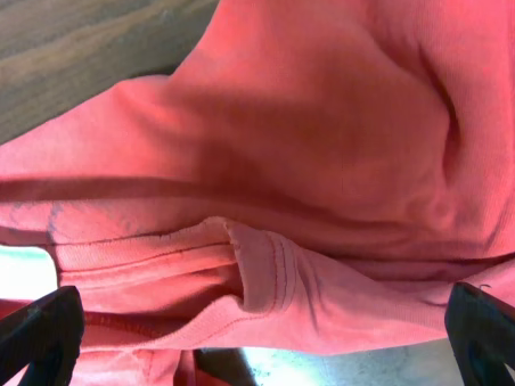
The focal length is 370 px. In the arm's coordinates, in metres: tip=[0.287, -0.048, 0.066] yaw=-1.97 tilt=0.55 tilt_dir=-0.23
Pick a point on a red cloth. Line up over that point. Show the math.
Red cloth: at (384, 122)
Going straight down, the gripper lands at: (275, 281)
Gap right in the image ~ 0.049 m
Gap up in the image ~ 0.069 m
Image right, in the arm's axes = (cos(yaw), sin(yaw)) = (cos(-1.97), sin(-1.97)) = (-0.389, -0.921)
Image up, in the arm's axes = (-sin(yaw), cos(yaw)) = (0.921, -0.389)
Move = gap right * image right + gap up * image up = 0.049 * (-0.389, -0.921) + 0.069 * (0.921, -0.389) = (0.044, -0.072) m
New position = tip + move = (0.287, -0.048) + (0.044, -0.072) = (0.331, -0.120) m
Distance to move = sqrt(0.044**2 + (-0.072)**2) = 0.084 m
Lined up before moving (within 0.02 m)? 0.084 >= 0.02, so no
